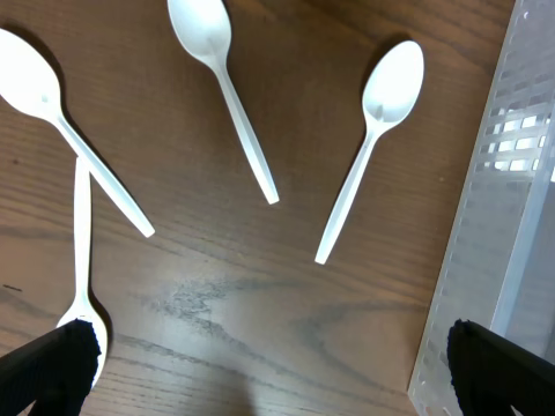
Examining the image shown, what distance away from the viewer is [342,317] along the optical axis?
0.951 feet

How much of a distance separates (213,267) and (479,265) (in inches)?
7.11

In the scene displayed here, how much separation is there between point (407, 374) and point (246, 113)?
239 mm

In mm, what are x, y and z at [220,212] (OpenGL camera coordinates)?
(-42, -3, -274)

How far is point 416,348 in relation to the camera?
298 millimetres

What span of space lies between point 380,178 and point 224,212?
0.118 m

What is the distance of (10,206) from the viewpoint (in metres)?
0.259

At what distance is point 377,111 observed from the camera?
271mm

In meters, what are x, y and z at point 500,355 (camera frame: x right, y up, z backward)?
(0.044, -0.029, -0.074)

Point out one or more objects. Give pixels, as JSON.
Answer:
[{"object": "clear container", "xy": [544, 220]}]

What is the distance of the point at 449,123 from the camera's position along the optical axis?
0.283 m

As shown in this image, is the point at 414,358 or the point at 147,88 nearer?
the point at 147,88

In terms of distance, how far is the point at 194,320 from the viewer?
11.00 inches

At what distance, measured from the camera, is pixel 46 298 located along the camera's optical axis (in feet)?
0.878

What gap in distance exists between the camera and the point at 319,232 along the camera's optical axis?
0.282 meters

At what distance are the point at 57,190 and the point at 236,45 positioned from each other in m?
0.163

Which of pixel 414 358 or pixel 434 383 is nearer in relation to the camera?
pixel 434 383
